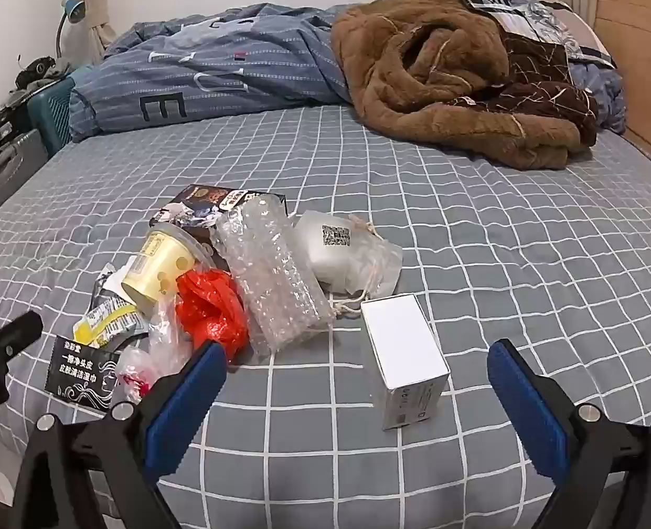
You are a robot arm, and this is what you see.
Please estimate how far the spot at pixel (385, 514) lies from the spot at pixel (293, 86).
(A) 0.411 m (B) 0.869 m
B
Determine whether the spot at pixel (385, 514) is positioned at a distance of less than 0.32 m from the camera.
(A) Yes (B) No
A
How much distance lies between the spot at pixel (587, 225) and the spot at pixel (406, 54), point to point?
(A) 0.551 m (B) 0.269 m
A
